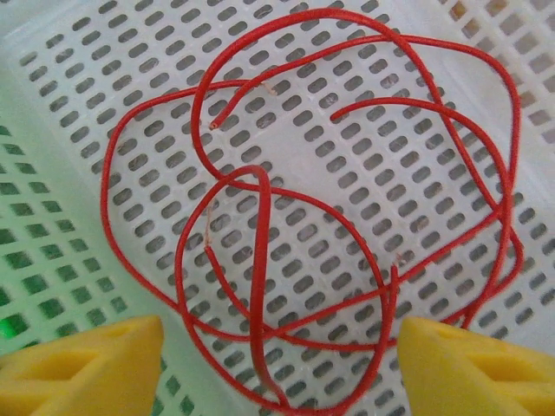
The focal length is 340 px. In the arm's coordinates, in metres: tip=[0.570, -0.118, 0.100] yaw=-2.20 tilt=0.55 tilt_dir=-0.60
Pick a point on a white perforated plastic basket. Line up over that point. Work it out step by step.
White perforated plastic basket: at (81, 61)
Going straight down, the gripper lands at: (284, 291)
Offset right in the image ~ -0.102 m
Offset up in the image ~ 0.113 m
Image right, in the arm's axes = (cos(yaw), sin(yaw)) = (cos(-2.20), sin(-2.20)) = (-0.589, -0.808)
Image up, in the arm's axes = (-sin(yaw), cos(yaw)) = (0.808, -0.589)
Move = offset right * image right + offset up * image up = -0.102 * (-0.589, -0.808) + 0.113 * (0.808, -0.589) = (0.151, 0.016) m
New position = tip + move = (0.570, -0.118) + (0.151, 0.016) = (0.721, -0.102) m
Length of the move = sqrt(0.151**2 + 0.016**2) = 0.152 m
Lined up before moving (within 0.02 m)? 0.152 >= 0.02, so no
